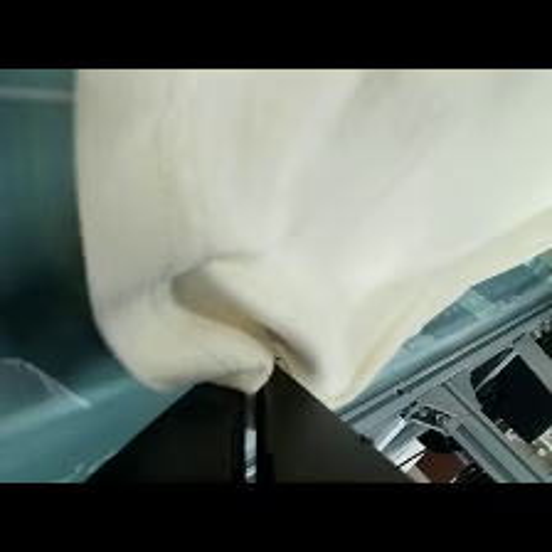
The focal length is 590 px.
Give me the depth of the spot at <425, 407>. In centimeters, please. 36 centimeters
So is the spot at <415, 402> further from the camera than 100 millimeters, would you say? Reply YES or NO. YES
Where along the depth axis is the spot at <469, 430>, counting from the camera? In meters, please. 0.35 meters
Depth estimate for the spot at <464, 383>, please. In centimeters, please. 37 centimeters
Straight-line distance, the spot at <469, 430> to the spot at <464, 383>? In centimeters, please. 3 centimeters
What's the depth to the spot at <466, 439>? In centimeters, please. 36 centimeters
